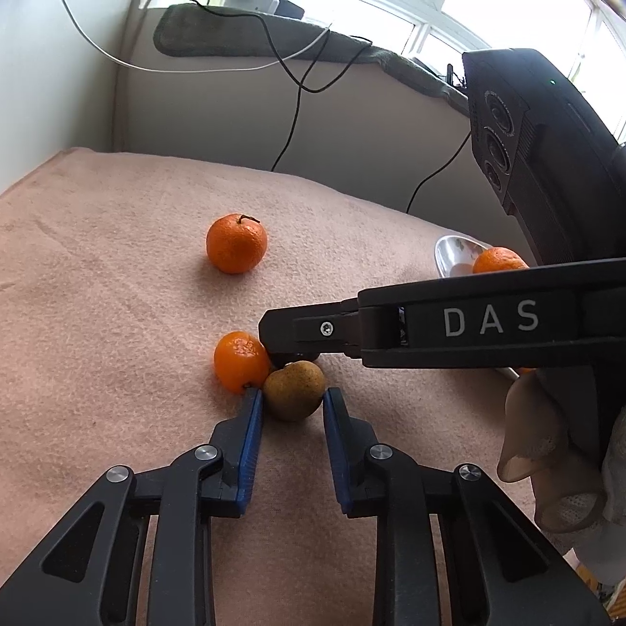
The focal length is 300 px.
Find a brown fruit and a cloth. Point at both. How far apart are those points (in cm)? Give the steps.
Brown fruit: at (294, 390), depth ≈ 11.6 cm
Cloth: at (70, 322), depth ≈ 11.9 cm
Offset across the image ≈ 11.7 cm
Depth offset = 11.9 − 11.6 = 0.3 cm
Distance = √(offset across the image² + depth offset²) = √(11.7² + 0.3²) = 11.7 cm
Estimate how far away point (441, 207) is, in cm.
46.1
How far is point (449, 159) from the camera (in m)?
0.389
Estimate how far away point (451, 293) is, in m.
0.050
